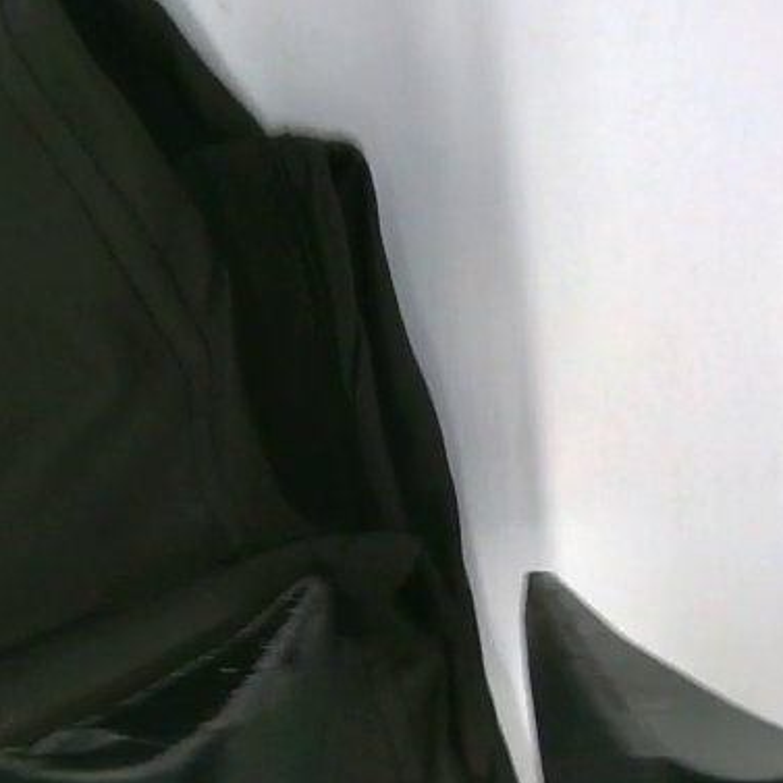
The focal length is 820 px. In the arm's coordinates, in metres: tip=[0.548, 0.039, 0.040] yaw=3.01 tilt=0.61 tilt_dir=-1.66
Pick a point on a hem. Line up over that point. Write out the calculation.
Hem: at (158, 227)
Where the gripper would land: (432, 568)
Error right in the picture ≈ -0.045 m
Error up in the picture ≈ 0.064 m
Picture right, in the arm's axes = (cos(yaw), sin(yaw)) = (cos(3.01), sin(3.01)) = (-0.991, 0.131)
Picture up, in the arm's axes = (-sin(yaw), cos(yaw)) = (-0.131, -0.991)
Move = error right × picture right + error up × picture up = -0.045 × (-0.991, 0.131) + 0.064 × (-0.131, -0.991) = (0.036, -0.069) m
New position = tip + move = (0.548, 0.039) + (0.036, -0.069) = (0.584, -0.030) m
Length of the move = √(0.036² + (-0.069)²) = 0.078 m
Lined up before the move (within 0.02 m)? 0.078 ≥ 0.02, so no
